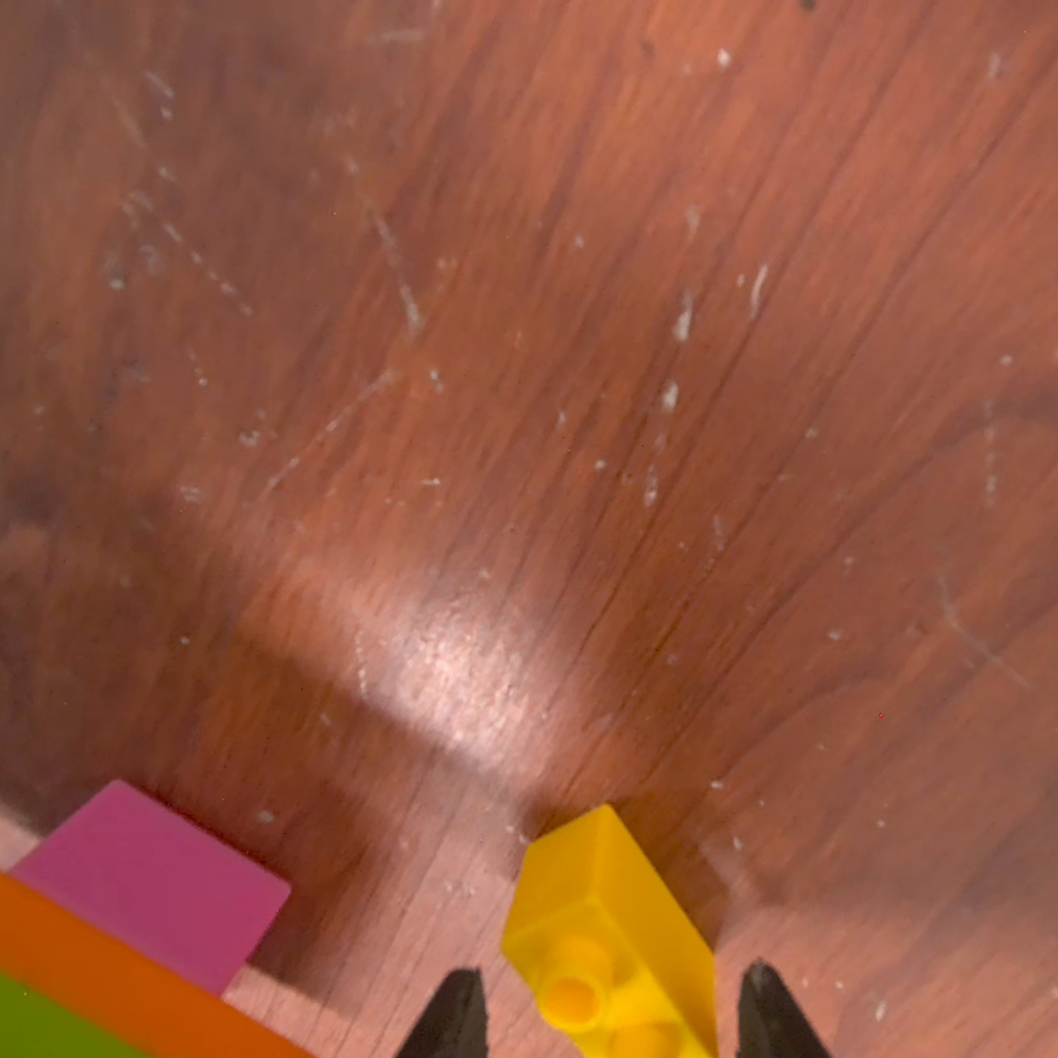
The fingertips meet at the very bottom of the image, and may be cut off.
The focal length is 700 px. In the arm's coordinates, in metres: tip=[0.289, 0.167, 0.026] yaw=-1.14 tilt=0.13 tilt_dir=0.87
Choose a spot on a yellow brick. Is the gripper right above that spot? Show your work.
Yellow brick: pixel (605, 948)
Spot straight below the gripper: (621, 1012)
Offset right in the image ≈ -0.002 m
Offset up in the image ≈ 0.012 m
Image right, in the arm's axes = (cos(yaw), sin(yaw)) = (cos(-1.14), sin(-1.14)) = (0.418, -0.909)
Image up, in the arm's axes = (-sin(yaw), cos(yaw)) = (0.909, 0.418)
Move = offset right × image right + offset up × image up = -0.002 × (0.418, -0.909) + 0.012 × (0.909, 0.418) = (0.010, 0.007) m
New position = tip + move = (0.289, 0.167) + (0.010, 0.007) = (0.299, 0.174) m
Distance to move = √(0.010² + 0.007²) = 0.012 m
Lined up (within 0.02 m)? 0.012 < 0.02, so yes
